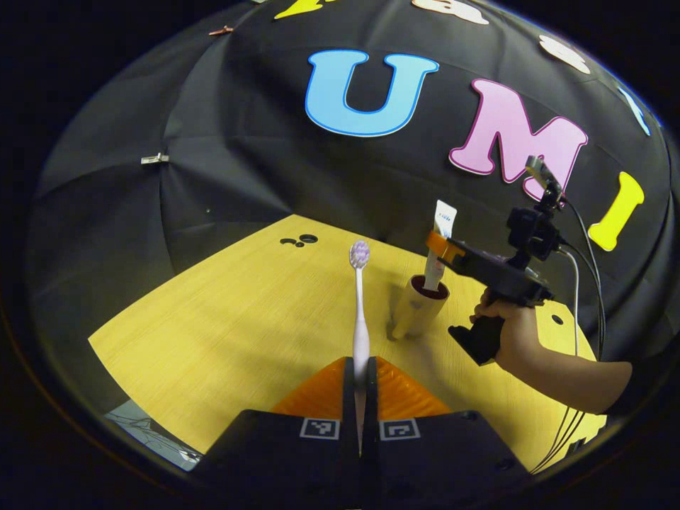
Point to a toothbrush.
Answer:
(360, 312)

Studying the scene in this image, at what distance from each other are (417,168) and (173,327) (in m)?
0.629

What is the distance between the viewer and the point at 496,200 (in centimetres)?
46.3

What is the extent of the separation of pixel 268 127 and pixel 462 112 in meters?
0.520

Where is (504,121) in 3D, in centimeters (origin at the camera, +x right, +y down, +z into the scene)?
(36.9, -36.3, 33.3)

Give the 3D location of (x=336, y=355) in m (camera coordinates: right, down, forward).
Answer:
(-0.008, 0.166, 0.302)

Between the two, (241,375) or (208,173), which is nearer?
(241,375)

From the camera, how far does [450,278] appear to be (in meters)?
0.577

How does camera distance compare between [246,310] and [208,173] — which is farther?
[208,173]

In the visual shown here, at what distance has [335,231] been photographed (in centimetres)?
70.2

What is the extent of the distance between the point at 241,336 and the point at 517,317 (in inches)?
13.83

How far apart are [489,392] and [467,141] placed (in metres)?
0.592

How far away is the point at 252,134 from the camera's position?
56.3cm

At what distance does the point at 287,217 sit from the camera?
2.448 ft

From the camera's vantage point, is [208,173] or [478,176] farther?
[208,173]

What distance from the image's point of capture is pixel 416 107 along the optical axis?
1.318 feet

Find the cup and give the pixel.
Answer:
(418, 306)

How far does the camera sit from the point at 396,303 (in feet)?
1.448

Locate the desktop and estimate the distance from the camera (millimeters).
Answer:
(229, 319), 320 millimeters

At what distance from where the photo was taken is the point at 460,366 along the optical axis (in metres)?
0.302
